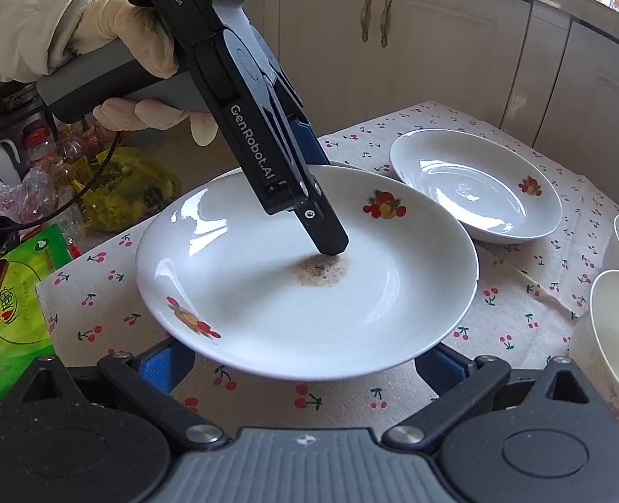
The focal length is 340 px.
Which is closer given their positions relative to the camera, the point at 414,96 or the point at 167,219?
the point at 167,219

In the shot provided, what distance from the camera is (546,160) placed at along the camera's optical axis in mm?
399

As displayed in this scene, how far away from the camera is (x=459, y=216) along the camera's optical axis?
0.289 meters

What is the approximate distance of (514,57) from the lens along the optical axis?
536mm

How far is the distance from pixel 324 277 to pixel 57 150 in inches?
52.61

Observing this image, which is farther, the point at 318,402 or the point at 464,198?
the point at 464,198

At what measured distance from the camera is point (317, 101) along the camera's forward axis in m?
1.016

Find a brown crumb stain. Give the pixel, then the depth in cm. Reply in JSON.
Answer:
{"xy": [322, 271], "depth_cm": 17.5}

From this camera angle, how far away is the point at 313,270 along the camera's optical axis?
175 mm

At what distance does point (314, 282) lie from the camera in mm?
170

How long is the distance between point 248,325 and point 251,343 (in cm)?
1.4

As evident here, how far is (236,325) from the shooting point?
14.5 centimetres

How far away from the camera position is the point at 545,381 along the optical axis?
0.069 meters

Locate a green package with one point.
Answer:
(8, 307)

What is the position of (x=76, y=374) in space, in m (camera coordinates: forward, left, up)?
(0.076, 0.065, -0.034)

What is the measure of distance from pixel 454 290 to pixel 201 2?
16.8cm

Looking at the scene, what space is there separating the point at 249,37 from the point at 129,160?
3.452ft

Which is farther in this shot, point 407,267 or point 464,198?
point 464,198

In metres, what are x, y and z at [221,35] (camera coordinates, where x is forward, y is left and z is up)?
(0.118, 0.036, 0.090)
